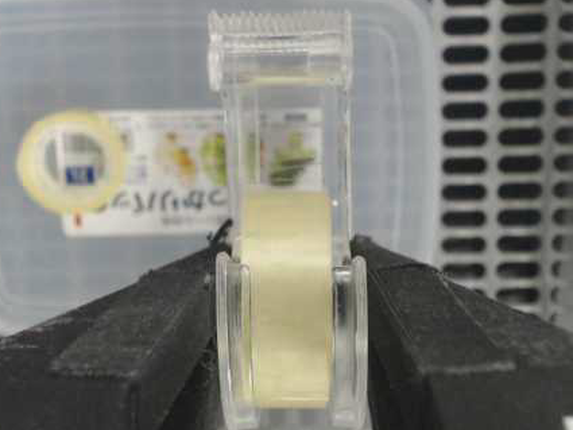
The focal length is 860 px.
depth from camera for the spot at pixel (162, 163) 366mm
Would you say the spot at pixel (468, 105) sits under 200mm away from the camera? no
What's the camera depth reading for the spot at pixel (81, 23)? 354mm
